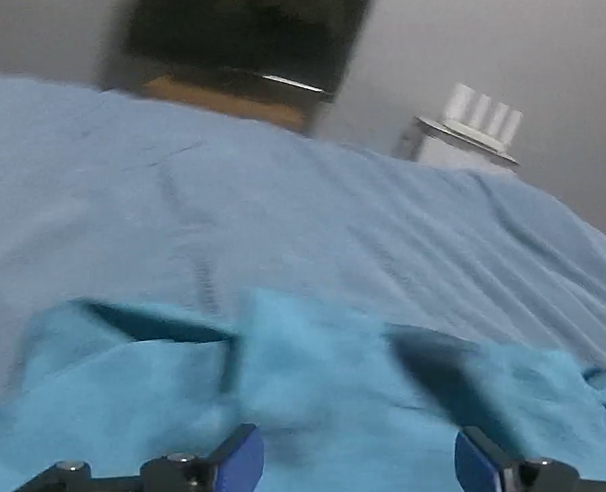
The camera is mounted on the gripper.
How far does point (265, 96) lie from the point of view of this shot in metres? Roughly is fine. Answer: About 1.7m from the camera.
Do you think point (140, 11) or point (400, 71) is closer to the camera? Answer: Point (140, 11), I think.
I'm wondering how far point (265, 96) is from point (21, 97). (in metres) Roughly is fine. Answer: 1.1m or so.
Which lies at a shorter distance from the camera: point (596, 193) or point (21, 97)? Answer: That would be point (21, 97).
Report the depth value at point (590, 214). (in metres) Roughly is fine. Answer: It's 2.0m away.
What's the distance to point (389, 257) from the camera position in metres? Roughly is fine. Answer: That's 0.5m.
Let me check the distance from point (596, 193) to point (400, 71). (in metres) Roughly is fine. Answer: It's about 1.1m.
